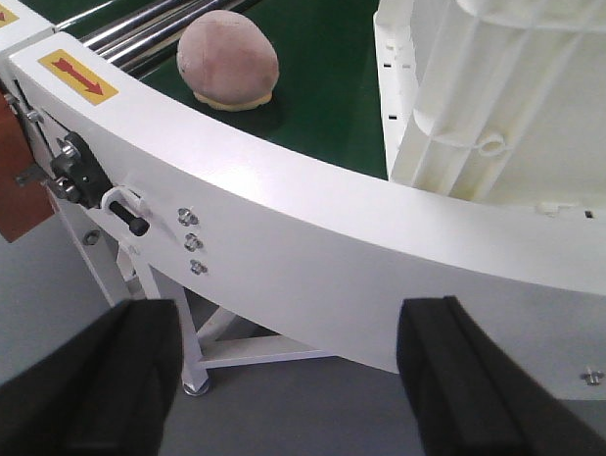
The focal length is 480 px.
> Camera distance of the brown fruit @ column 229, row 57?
Estimated at 40.5 cm.
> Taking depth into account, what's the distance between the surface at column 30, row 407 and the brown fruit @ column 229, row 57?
About 37.6 cm.
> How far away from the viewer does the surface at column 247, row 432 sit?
It's about 103.8 cm away.
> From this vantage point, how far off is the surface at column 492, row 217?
Maybe 34.1 cm.
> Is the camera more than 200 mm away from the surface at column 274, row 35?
Yes.
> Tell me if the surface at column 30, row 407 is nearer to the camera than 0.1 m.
Yes.
